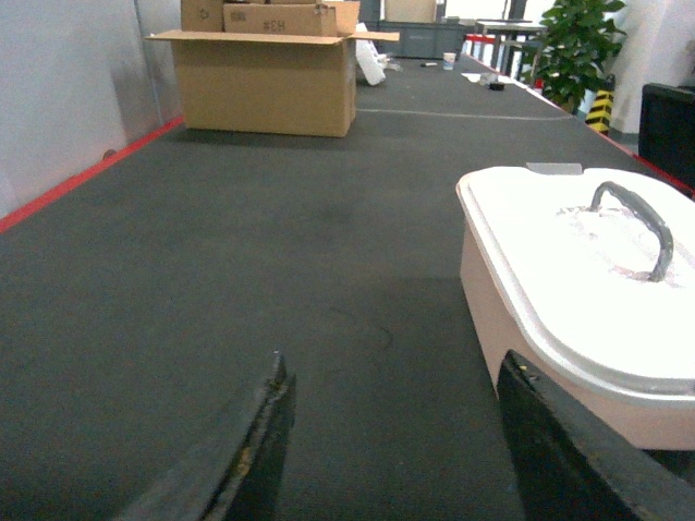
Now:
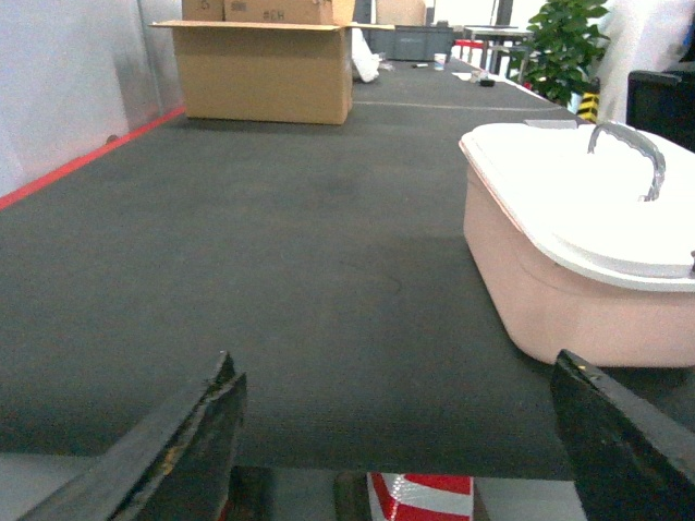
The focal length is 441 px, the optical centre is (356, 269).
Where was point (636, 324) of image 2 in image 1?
[635, 412]
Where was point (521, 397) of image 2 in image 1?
[510, 480]
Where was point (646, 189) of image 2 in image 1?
[651, 266]
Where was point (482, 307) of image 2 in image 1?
[474, 367]
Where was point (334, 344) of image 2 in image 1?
[317, 411]
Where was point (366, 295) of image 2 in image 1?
[354, 350]
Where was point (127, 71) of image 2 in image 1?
[125, 82]
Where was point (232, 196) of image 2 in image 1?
[225, 225]
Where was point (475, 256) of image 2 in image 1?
[470, 306]
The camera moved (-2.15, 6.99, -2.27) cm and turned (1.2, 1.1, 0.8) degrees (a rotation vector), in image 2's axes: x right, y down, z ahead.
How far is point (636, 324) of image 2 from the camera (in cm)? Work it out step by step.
Match in image 1: (635, 412)
Lens distortion: small
Corrected for the turn = (635, 412) rotated by (-1.2, -1.1, -0.8) degrees = (627, 417)
Disparity in y = 417 - 324 = 93 px
Pixels from centre = 417 - 269 = 148 px
Depth = (focal length * move down - pixels from centre * move ahead) / disparity = (441 * 6.99 - 148 * (-2.27)) / 93 = (3082.59 - (-335.96)) / 93 = 3418.55 / 93 = 36.8 cm
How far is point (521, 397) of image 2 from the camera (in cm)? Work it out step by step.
Match in image 1: (510, 480)
Lens distortion: small
Corrected for the turn = (510, 480) rotated by (-1.2, -1.1, -0.8) degrees = (505, 488)
Disparity in y = 488 - 397 = 91 px
Pixels from centre = 488 - 269 = 219 px
Depth = (focal length * move down - pixels from centre * move ahead) / disparity = (441 * 6.99 - 219 * (-2.27)) / 91 = (3082.59 - (-497.13)) / 91 = 3579.72 / 91 = 39.3 cm
